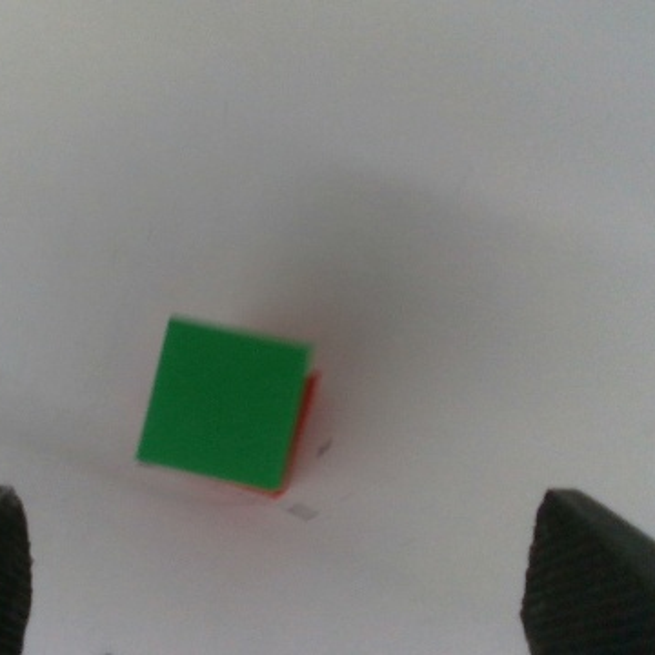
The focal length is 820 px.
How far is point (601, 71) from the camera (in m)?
0.370
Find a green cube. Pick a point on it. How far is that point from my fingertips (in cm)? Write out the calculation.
Where the fingertips would meet: at (273, 553), depth: about 11.9 cm
Green cube: at (221, 401), depth: about 25.7 cm
Forward = object depth - fingertip depth = 25.7 - 11.9 = 13.8 cm
Right of the fingertips: about -0.8 cm
Down from the fingertips: about -1.0 cm
Straight-line distance = sqrt(forward^2 + right^2 + down^2) = sqrt(13.8^2 + (-0.8)^2 + (-1.0)^2) = 13.9 cm
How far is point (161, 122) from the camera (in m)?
0.387
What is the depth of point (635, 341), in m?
0.354
